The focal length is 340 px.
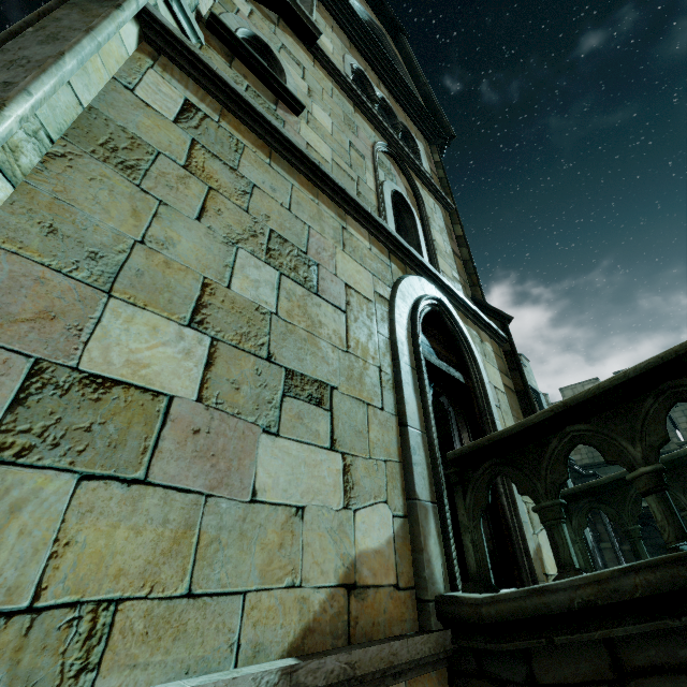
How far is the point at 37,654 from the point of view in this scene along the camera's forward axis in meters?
1.22

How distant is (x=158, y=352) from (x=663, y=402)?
3374 mm

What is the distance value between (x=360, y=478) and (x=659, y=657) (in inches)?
75.7

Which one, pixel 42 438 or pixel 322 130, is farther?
pixel 322 130

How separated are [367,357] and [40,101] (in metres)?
2.89

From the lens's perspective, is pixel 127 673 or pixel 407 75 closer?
pixel 127 673

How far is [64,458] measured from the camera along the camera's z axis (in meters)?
1.49

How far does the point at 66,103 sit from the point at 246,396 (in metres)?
2.12

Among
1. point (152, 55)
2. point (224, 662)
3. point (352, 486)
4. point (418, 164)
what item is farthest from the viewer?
point (418, 164)

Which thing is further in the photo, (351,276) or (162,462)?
(351,276)

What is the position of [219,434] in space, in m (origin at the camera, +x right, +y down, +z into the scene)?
(-0.73, 0.54, 2.03)

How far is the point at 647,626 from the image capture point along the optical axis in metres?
1.90

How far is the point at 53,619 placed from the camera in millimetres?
1280

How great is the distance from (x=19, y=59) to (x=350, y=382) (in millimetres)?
3063

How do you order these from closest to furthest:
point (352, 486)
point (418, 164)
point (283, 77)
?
1. point (352, 486)
2. point (283, 77)
3. point (418, 164)

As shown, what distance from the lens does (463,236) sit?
9.20 metres

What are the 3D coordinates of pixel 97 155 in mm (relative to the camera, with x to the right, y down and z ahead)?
(-1573, -1203, 2193)

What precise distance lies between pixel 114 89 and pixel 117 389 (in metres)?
2.28

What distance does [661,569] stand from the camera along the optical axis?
6.23ft

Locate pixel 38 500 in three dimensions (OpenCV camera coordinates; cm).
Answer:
(-123, 63, 138)

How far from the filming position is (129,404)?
1.75 m

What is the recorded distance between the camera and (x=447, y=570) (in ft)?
9.61

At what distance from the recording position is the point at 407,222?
24.2ft
